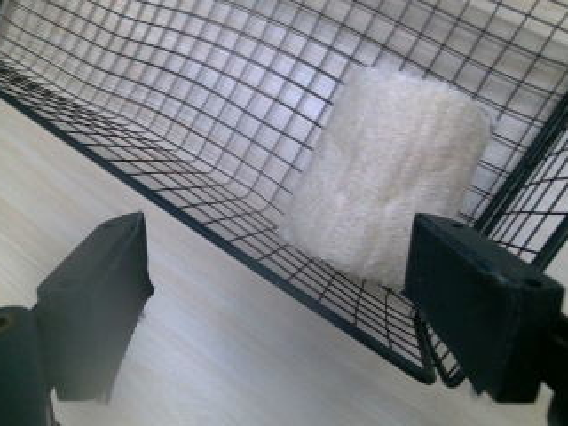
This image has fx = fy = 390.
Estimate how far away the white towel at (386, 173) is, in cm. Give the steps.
Actual size: about 5.7 cm
Edges: (318, 142), (459, 208)
Size in the image = sqrt((459 - 318)^2 + (208 - 142)^2) = 156 px
Distance = focal length * actual size / size in the image = 390 * 5.7 / 156 = 14.2 cm
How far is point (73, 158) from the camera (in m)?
0.269
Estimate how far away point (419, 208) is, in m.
0.136
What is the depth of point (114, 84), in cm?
25.8
